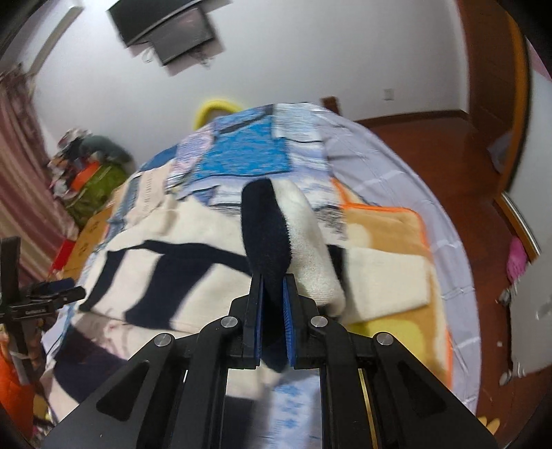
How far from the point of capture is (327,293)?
12.2cm

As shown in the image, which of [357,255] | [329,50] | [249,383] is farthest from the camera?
[329,50]

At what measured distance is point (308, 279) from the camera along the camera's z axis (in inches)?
4.82

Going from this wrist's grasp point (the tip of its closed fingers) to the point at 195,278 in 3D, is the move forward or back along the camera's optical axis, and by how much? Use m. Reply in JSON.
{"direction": "forward", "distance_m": 0.125}

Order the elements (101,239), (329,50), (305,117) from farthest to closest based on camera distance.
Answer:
1. (329,50)
2. (101,239)
3. (305,117)

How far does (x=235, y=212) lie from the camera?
338 mm

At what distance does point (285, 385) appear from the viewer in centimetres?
18.1

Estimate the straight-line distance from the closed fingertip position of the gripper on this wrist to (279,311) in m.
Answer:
0.024

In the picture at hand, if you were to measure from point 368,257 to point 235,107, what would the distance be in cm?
139.3

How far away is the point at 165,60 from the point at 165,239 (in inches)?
52.76

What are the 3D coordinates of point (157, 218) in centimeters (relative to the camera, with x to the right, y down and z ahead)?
(-19.9, -1.8, 33.9)

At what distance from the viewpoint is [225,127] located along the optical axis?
635 mm

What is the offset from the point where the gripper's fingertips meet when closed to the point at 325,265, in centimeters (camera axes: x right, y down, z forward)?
(3.4, -1.4, 0.0)

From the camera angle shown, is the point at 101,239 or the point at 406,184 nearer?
the point at 406,184

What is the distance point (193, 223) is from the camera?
322 mm

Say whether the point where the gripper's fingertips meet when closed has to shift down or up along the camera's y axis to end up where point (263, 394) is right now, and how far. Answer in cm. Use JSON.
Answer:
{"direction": "down", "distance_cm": 13.3}

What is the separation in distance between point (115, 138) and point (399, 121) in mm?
2345

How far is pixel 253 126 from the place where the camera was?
580 millimetres

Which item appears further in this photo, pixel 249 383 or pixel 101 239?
pixel 101 239

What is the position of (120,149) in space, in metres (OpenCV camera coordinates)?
(-1.227, -0.659, 1.346)

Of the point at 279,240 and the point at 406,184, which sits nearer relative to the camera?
the point at 279,240

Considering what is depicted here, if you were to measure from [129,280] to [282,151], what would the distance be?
1.327 ft

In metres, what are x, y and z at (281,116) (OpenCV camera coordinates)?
(0.033, -0.324, 0.557)

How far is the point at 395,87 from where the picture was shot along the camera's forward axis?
3.689ft

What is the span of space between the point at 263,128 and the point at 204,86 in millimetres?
1005

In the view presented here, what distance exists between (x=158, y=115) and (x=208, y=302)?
1.589 metres

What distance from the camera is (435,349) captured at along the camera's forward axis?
0.502 feet
